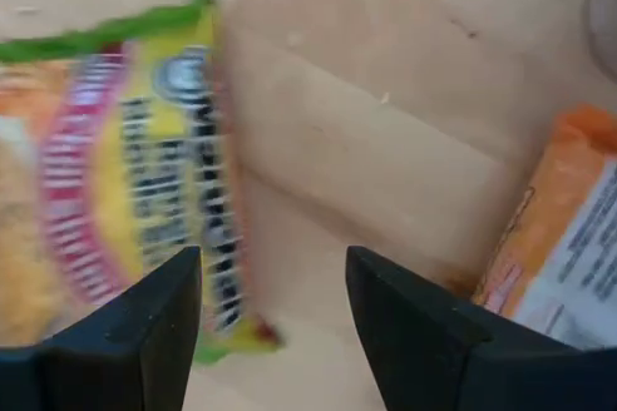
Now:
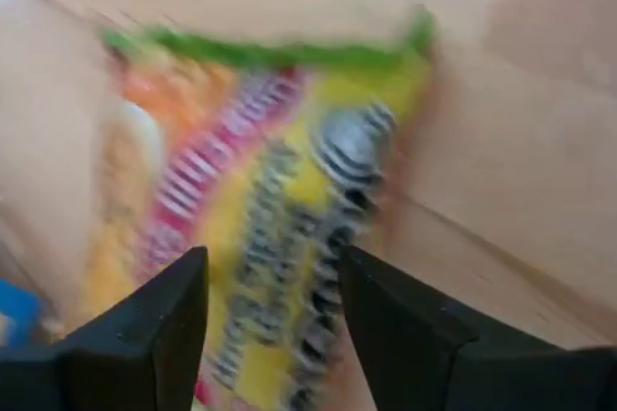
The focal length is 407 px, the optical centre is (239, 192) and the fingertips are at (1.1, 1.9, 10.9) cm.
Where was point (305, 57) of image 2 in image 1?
[120, 28]
